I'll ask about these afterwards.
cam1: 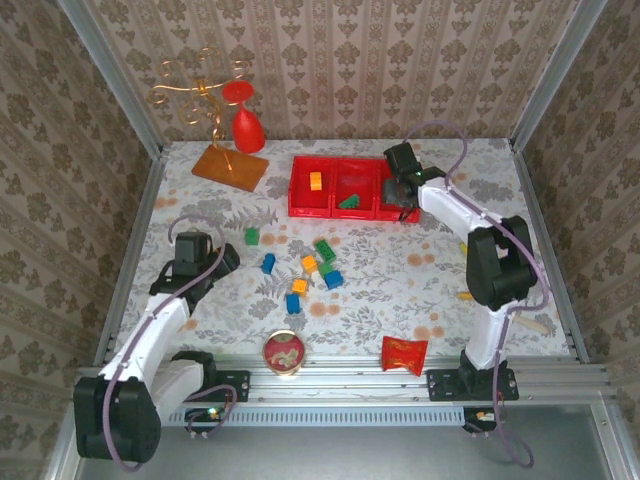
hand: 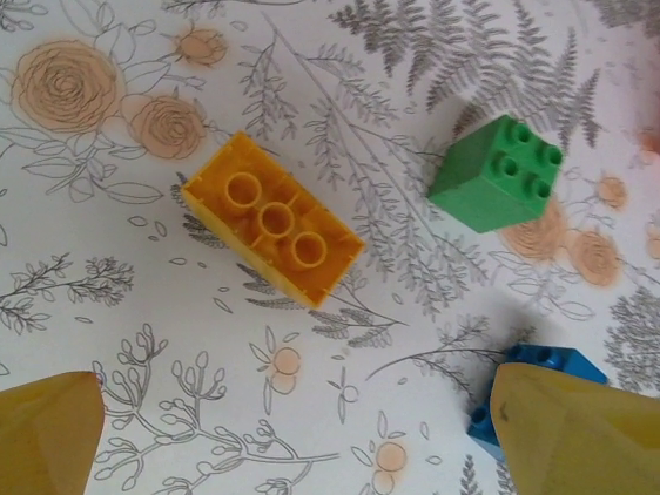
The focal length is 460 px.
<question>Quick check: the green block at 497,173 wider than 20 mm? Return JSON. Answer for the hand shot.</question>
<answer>{"answer": true}</answer>
